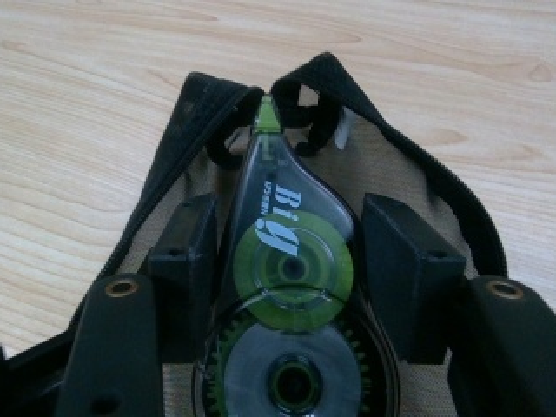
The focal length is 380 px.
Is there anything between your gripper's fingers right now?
Yes, a see-through correction tape dispenser is between my fingers.
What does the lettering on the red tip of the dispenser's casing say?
The tip is green, not red.
Judging from the image, how far is the spot at pixel <469, 87> from the correction tape dispenser located at <287, 294>?
20.2 centimeters.
Which one is farther, camera-wise: the spot at pixel <490, 165> or the correction tape dispenser located at <287, 294>?
The spot at pixel <490, 165>.
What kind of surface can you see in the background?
It is a light surface with a wood-grain pattern.
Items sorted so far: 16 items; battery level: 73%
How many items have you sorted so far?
I have sorted 16 items so far.
